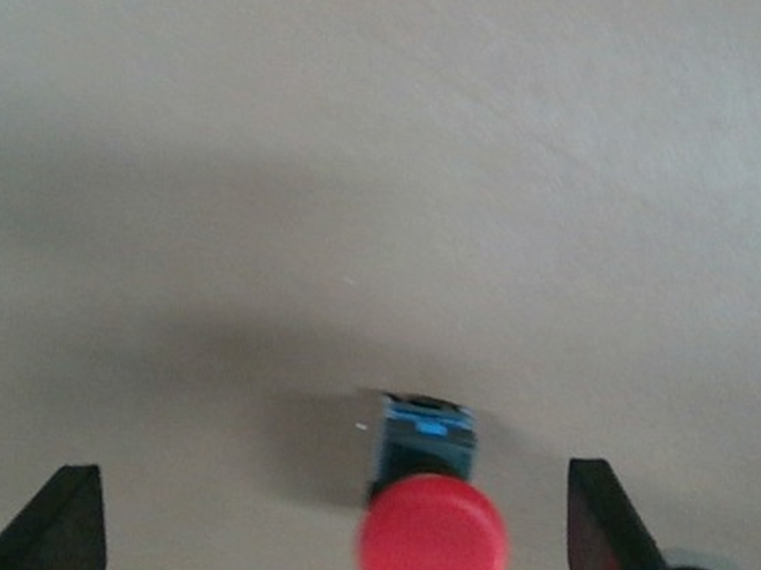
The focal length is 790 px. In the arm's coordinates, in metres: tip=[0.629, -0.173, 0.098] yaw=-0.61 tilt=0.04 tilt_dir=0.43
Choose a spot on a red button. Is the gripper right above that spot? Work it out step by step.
Red button: pixel (434, 542)
Spot straight below the gripper: (353, 342)
Gap right in the picture ≈ 0.022 m
Gap up in the picture ≈ -0.035 m
Picture right, in the arm's axes = (cos(yaw), sin(yaw)) = (cos(-0.61), sin(-0.61)) = (0.820, -0.573)
Picture up, in the arm's axes = (-sin(yaw), cos(yaw)) = (0.573, 0.820)
Move = gap right * picture right + gap up * picture up = 0.022 * (0.820, -0.573) + (-0.035) * (0.573, 0.820) = (-0.002, -0.041) m
Goal = tip + move = (0.629, -0.173) + (-0.002, -0.041) = (0.627, -0.214) m
Length of the move = sqrt((-0.002)^2 + (-0.041)^2) = 0.041 m
Lined up (within 0.02 m)? 0.041 >= 0.02, so no
